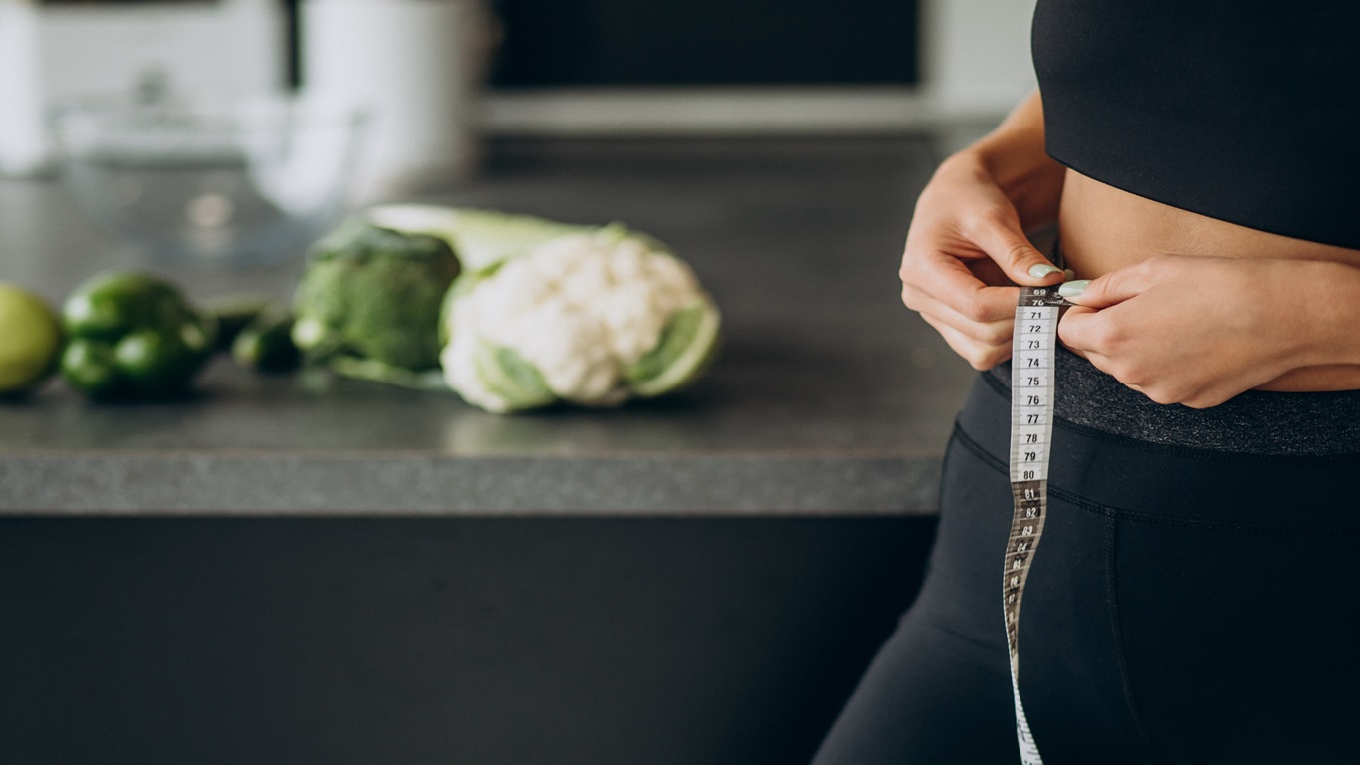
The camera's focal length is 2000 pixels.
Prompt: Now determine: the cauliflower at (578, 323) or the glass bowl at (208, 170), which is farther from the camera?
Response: the glass bowl

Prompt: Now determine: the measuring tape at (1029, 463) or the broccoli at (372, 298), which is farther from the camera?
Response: the broccoli

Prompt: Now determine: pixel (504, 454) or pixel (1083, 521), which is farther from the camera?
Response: pixel (504, 454)

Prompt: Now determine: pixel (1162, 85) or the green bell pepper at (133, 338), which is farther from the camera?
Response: the green bell pepper at (133, 338)

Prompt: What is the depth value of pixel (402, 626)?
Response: 1.26 m

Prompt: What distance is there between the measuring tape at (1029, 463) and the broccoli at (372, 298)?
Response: 0.49 m

